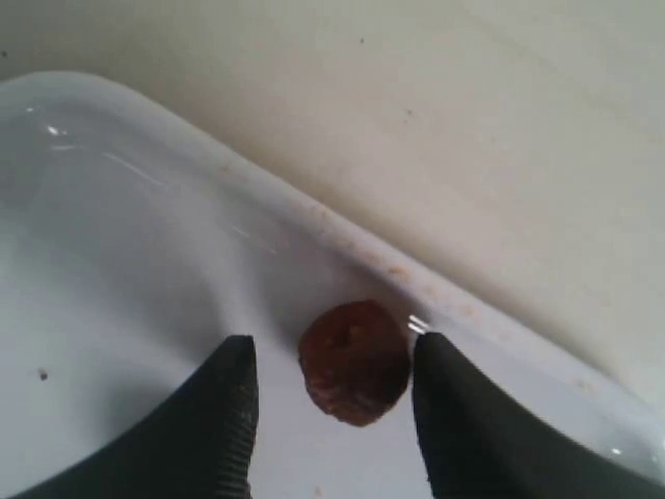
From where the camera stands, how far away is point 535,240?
124 mm

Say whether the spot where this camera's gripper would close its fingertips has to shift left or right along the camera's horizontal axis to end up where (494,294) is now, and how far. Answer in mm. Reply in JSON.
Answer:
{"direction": "right", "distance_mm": 38}

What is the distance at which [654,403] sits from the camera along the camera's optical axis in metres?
0.129

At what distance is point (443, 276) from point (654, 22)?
73mm

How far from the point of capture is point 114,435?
136mm

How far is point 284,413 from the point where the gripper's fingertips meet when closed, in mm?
24

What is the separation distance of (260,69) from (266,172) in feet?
0.078

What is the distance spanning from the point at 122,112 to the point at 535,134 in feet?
0.312

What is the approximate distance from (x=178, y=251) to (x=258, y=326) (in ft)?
0.090

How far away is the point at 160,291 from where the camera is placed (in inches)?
5.06

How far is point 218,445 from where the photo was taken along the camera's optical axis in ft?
0.280

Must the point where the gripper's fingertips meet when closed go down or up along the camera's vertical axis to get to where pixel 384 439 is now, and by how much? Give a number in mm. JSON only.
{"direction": "down", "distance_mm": 21}

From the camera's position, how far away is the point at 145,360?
13.2cm

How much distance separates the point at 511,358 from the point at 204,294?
0.255 ft

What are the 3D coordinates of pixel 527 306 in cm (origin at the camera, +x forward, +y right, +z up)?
(12.6, 4.8, -1.9)

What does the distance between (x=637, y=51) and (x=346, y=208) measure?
0.074 m

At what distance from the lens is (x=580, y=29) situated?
4.52 inches

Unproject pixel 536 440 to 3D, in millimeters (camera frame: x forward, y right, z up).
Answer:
(74, 29, -30)

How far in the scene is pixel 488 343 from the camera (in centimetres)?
12.7

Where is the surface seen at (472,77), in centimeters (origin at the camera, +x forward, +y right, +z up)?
(11.8, 3.2, 3.5)

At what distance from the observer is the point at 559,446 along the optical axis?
0.072m

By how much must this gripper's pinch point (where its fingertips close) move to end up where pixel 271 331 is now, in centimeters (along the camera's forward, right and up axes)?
(0.9, -1.6, 0.8)
